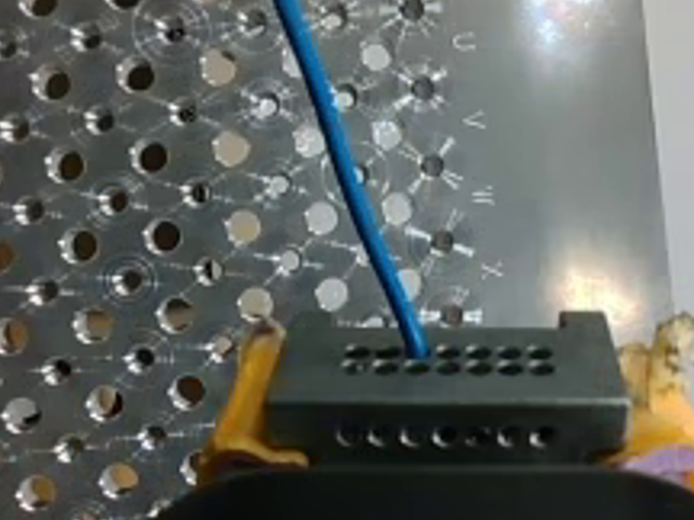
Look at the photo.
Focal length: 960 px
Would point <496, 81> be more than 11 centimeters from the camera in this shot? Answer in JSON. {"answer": true}
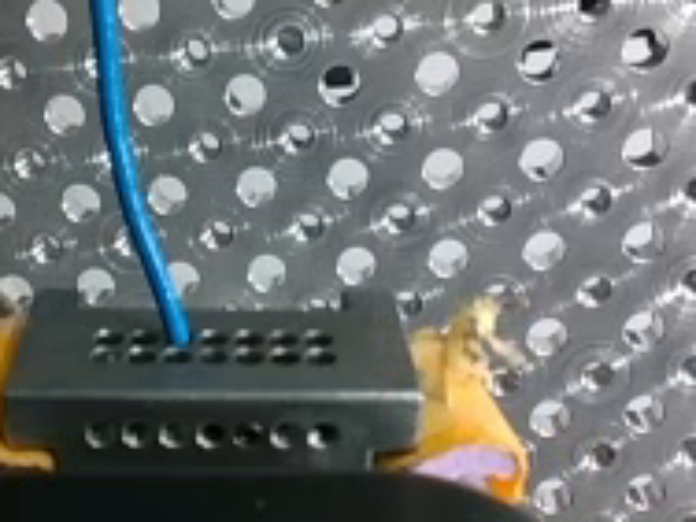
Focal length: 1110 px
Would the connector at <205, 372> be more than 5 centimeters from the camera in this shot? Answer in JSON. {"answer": true}
